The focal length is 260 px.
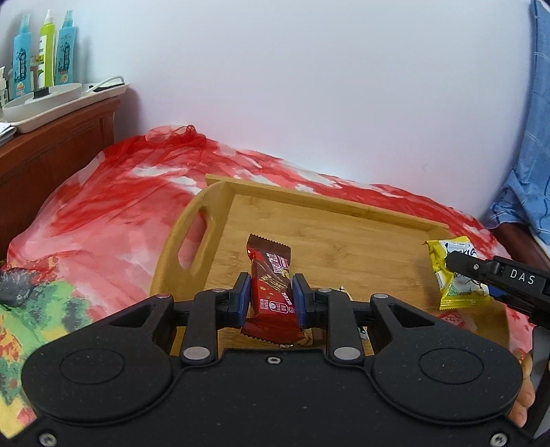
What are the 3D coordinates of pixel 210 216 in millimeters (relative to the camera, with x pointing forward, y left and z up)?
(263, 66, 1)

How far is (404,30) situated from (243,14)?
12.39 inches

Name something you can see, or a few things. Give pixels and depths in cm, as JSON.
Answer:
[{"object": "red snack bar", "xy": [272, 275], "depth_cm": 14.4}, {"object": "wooden tray", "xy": [327, 210], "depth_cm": 33.9}]

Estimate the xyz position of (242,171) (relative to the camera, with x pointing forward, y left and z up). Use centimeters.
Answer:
(41.7, 5.2, 7.4)

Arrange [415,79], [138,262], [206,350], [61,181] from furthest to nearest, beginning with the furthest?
1. [415,79]
2. [61,181]
3. [138,262]
4. [206,350]

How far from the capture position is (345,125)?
0.48 meters

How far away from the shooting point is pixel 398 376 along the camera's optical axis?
0.05 m

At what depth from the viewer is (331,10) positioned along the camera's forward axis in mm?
356

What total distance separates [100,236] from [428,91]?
61.1cm

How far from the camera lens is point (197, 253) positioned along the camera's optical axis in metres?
0.23

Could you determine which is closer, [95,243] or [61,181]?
[95,243]

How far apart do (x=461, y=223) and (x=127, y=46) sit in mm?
848

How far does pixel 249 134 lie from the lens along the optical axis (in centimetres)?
51.7

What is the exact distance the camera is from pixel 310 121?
489 millimetres

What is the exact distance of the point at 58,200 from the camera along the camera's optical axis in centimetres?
28.3

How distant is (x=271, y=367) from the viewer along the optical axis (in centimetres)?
5.6

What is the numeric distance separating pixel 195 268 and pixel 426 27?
0.58 metres

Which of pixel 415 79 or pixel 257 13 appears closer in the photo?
pixel 257 13
